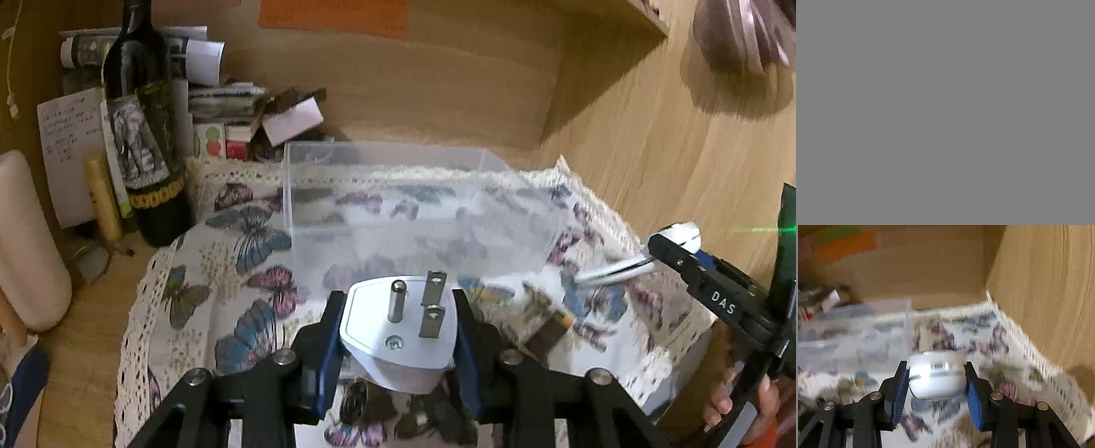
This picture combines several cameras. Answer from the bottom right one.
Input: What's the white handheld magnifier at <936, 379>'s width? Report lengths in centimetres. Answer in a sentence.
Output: Edge to edge, the white handheld magnifier at <936, 379> spans 3.8 cm.
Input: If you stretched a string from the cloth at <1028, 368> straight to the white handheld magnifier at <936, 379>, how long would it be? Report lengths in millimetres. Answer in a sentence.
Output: The vector from the cloth at <1028, 368> to the white handheld magnifier at <936, 379> has a length of 197 mm.
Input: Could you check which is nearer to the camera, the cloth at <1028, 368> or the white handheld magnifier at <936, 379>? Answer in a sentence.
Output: Of the cloth at <1028, 368> and the white handheld magnifier at <936, 379>, the shallower in depth is the white handheld magnifier.
